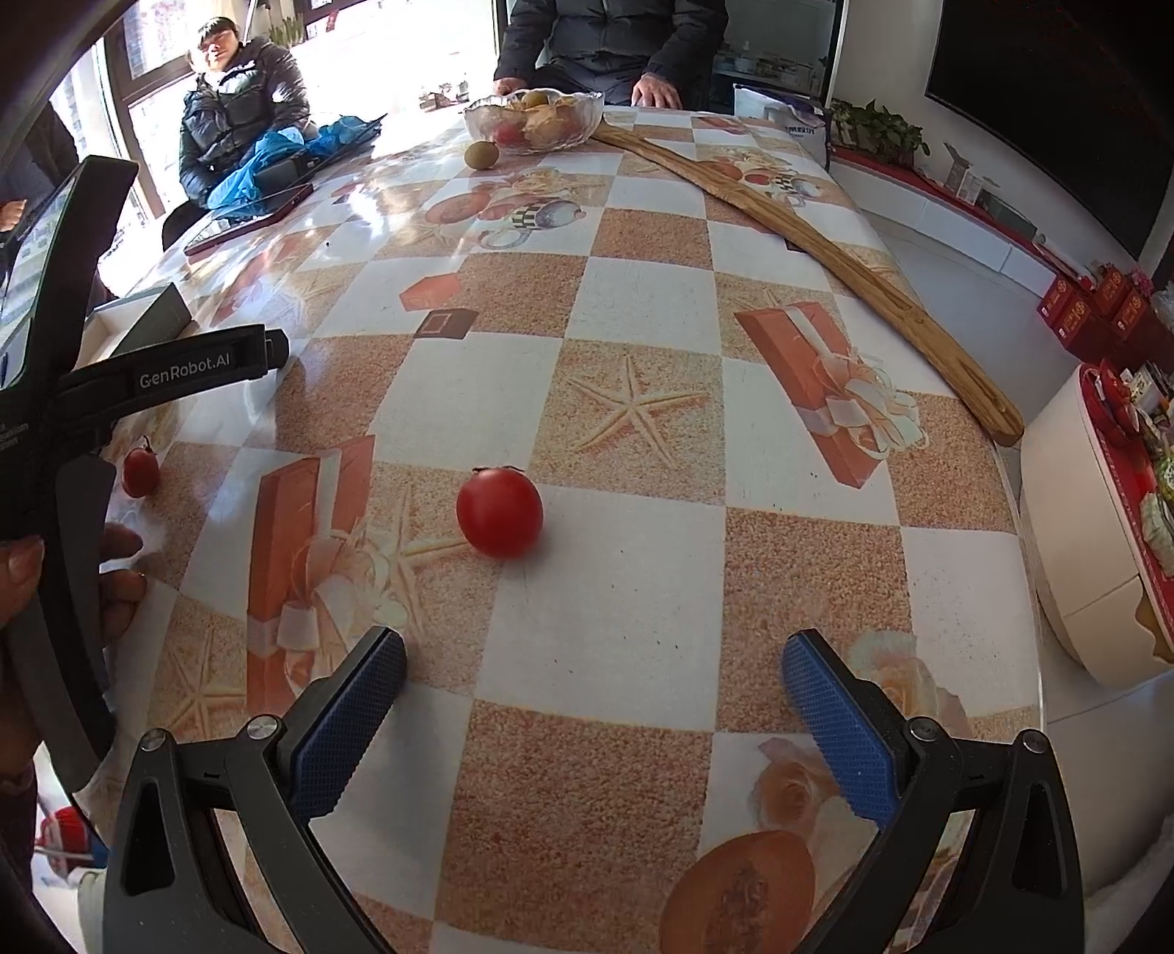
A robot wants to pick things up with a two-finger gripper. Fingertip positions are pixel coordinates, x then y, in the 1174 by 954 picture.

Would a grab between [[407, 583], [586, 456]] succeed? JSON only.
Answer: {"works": true}

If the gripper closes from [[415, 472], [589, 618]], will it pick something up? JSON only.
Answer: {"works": true}

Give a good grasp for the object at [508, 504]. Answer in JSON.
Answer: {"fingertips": [[430, 554], [578, 495]]}

